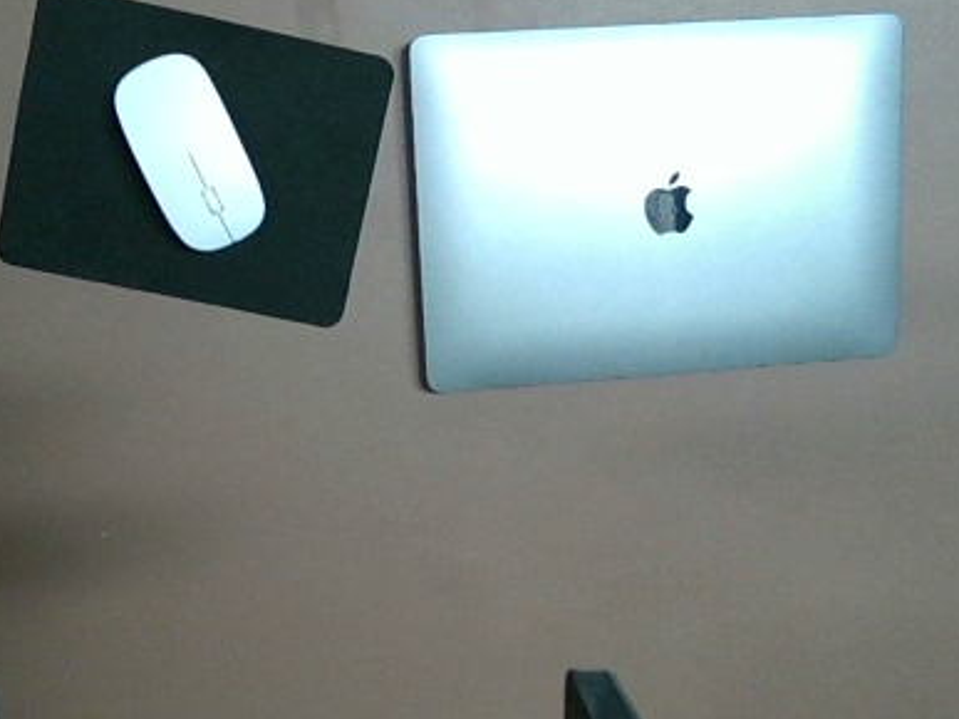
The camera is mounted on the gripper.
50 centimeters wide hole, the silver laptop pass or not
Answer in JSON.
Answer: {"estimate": true}
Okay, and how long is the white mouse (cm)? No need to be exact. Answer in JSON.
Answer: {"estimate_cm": 11}
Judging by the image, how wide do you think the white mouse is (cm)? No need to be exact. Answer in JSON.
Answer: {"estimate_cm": 6}
